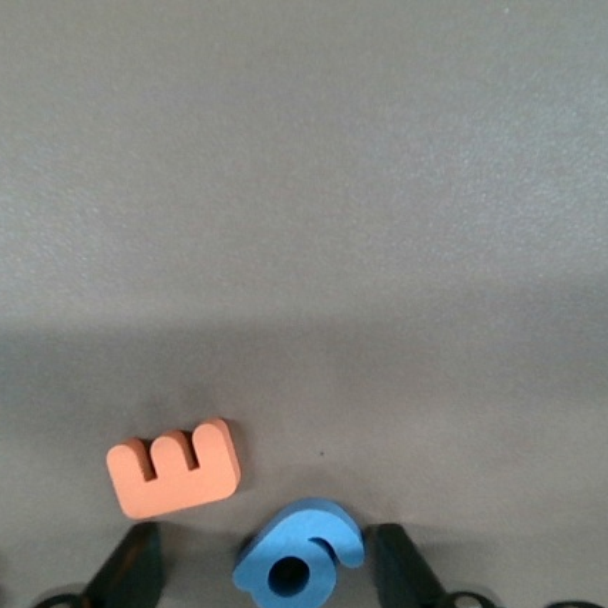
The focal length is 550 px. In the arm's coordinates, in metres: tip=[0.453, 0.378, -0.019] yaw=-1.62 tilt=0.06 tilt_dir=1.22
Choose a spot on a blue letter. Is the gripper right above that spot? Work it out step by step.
Blue letter: pixel (296, 560)
Going straight down, the gripper lands at: (270, 544)
Error right in the picture ≈ 0.009 m
Error up in the picture ≈ 0.001 m
Picture right, in the arm's axes = (cos(yaw), sin(yaw)) = (cos(-1.62), sin(-1.62)) = (-0.049, -0.999)
Picture up, in the arm's axes = (-sin(yaw), cos(yaw)) = (0.999, -0.049)
Move = error right × picture right + error up × picture up = 0.009 × (-0.049, -0.999) + 0.001 × (0.999, -0.049) = (0.001, -0.009) m
Target = tip + move = (0.453, 0.378) + (0.001, -0.009) = (0.454, 0.369) m
Distance to move = √(0.001² + (-0.009)²) = 0.009 m
Lined up (within 0.02 m)? 0.009 < 0.02, so yes
